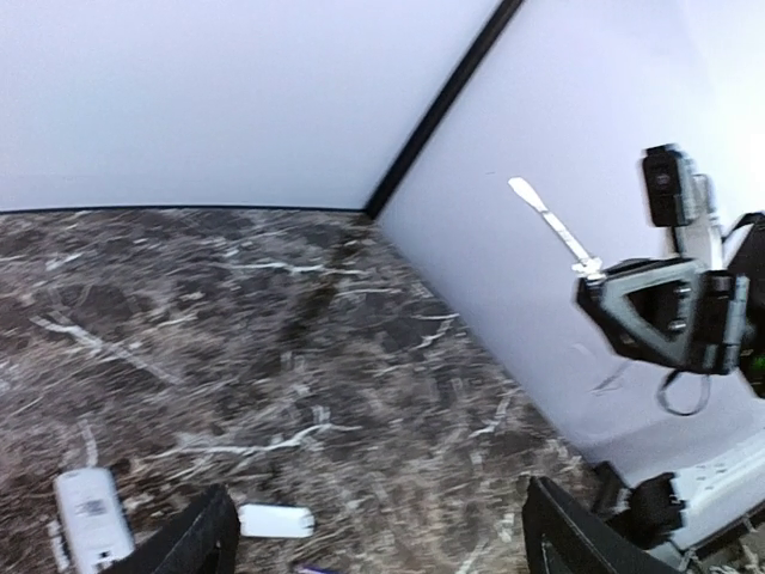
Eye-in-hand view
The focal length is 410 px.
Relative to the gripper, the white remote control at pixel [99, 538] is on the left.
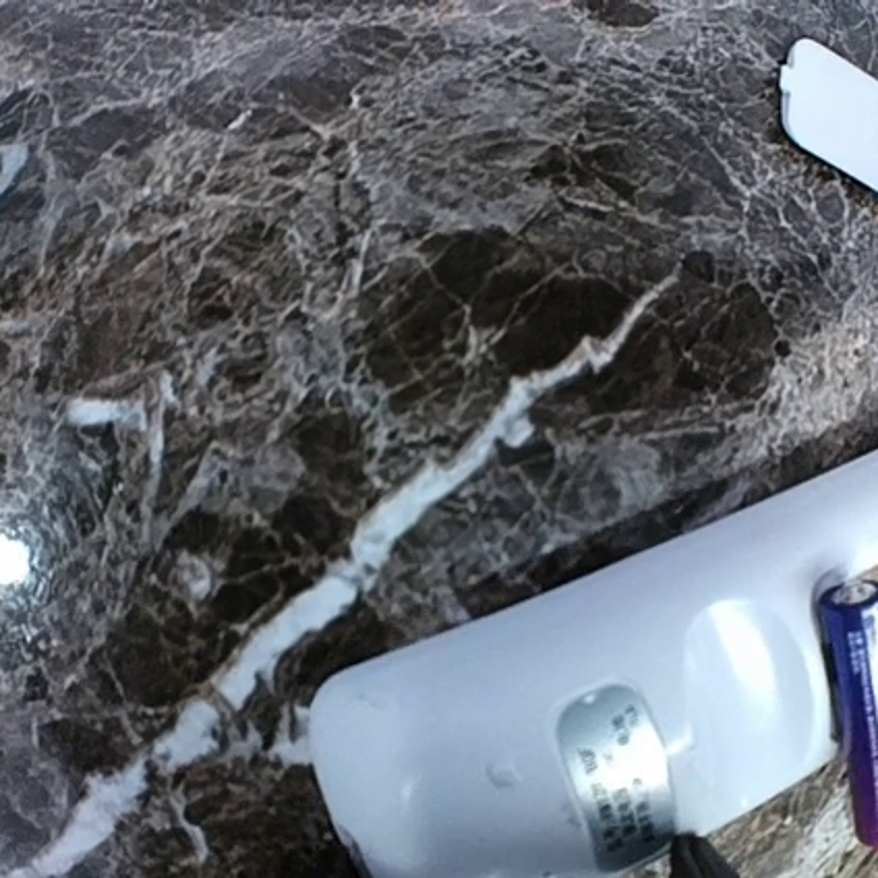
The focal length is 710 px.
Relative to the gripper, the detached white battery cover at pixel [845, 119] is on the right.
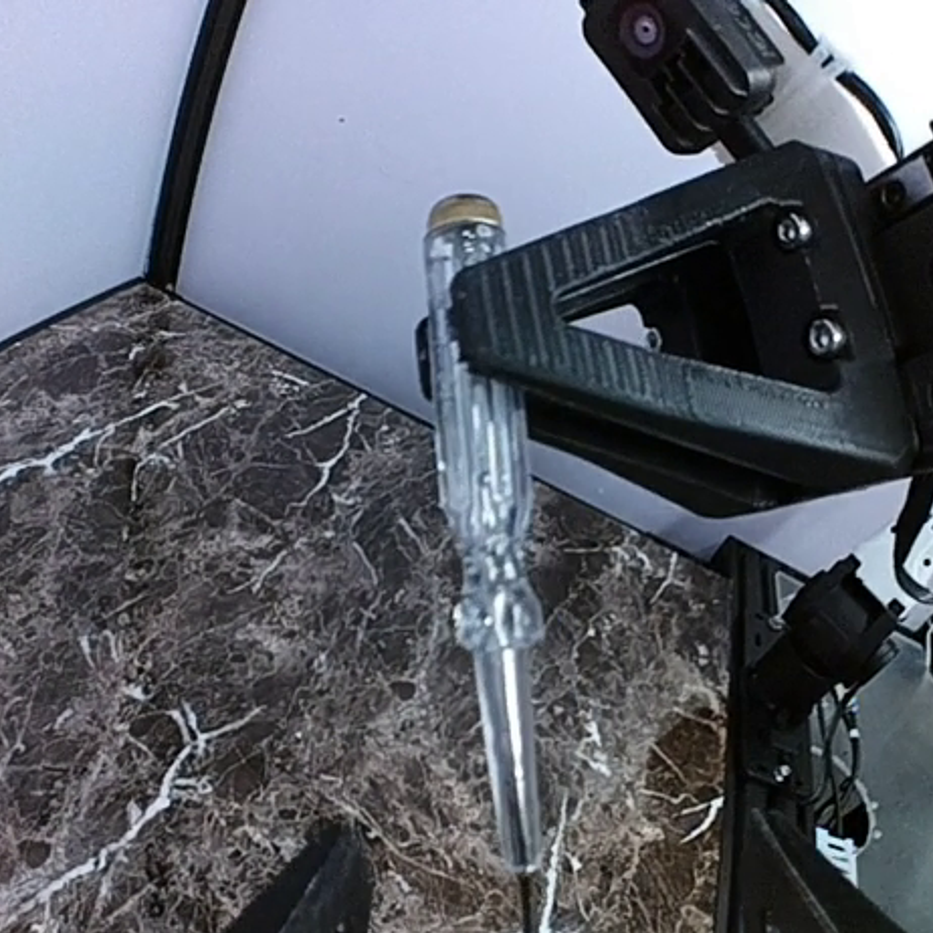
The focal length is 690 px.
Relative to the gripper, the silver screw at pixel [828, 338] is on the right.
